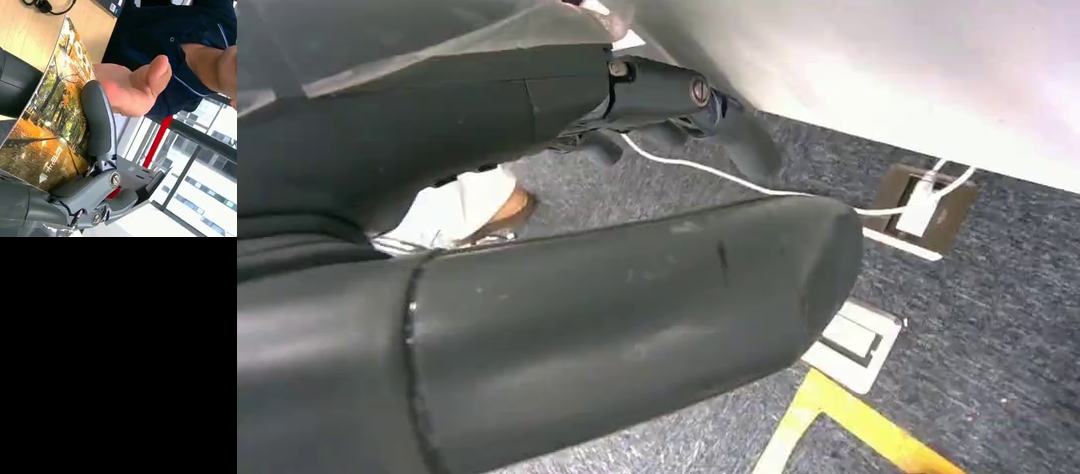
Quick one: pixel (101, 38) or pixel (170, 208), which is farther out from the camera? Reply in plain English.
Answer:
My answer is pixel (170, 208).
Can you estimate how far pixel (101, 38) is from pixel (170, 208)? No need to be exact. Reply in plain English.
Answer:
333 cm
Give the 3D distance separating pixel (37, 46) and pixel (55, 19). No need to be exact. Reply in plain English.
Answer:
Looks like 7 cm.
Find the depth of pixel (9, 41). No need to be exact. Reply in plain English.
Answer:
That's 36 cm.
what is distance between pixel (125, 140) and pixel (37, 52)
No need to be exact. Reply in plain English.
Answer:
It comes to 311 cm.
